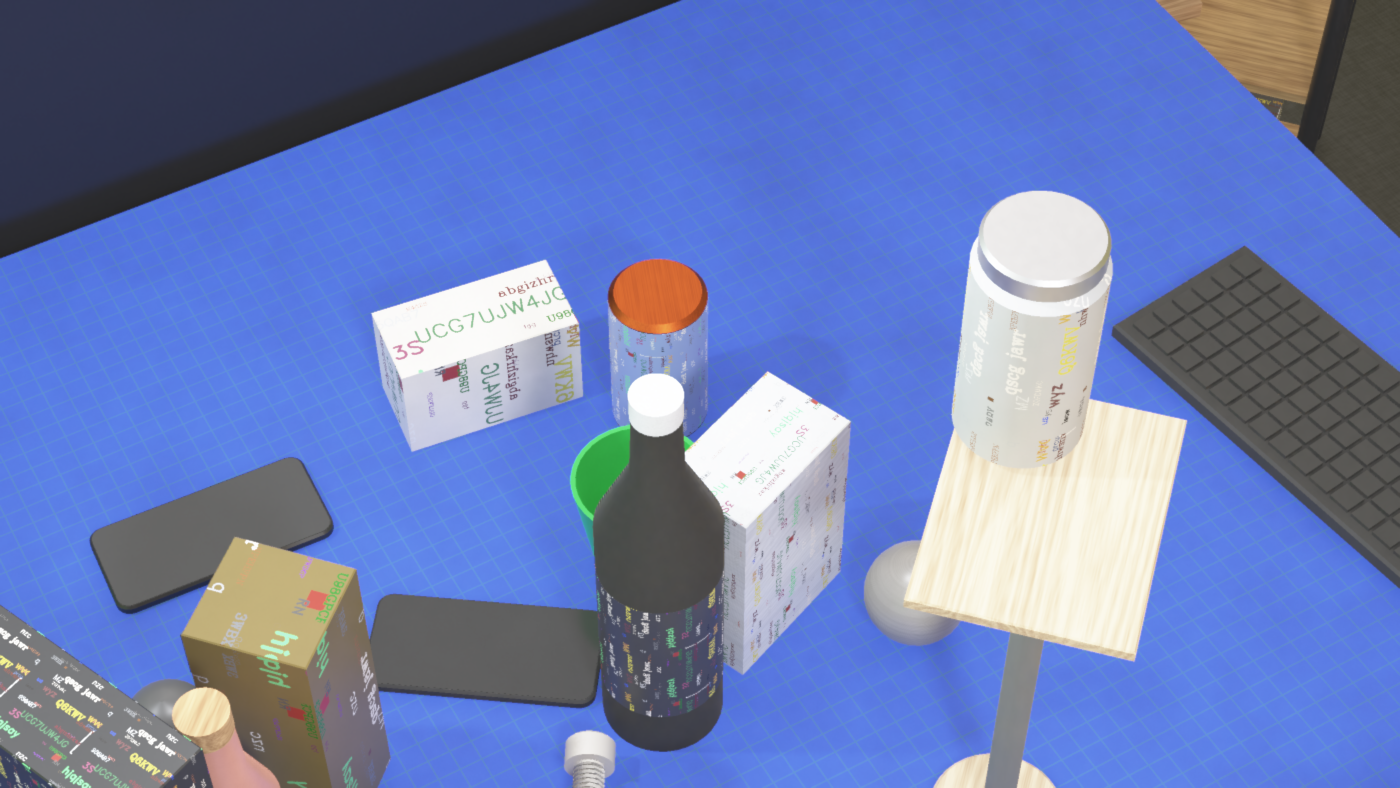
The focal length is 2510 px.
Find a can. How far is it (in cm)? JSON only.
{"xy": [659, 334], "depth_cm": 162.8}
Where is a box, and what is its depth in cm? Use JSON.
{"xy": [292, 665], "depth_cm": 136.3}
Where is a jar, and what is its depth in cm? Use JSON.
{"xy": [1031, 328], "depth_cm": 121.8}
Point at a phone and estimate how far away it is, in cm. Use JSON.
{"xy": [204, 531], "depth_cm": 166.2}
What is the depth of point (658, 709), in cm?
152.5
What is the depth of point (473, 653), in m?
1.600
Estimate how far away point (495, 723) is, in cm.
157.6
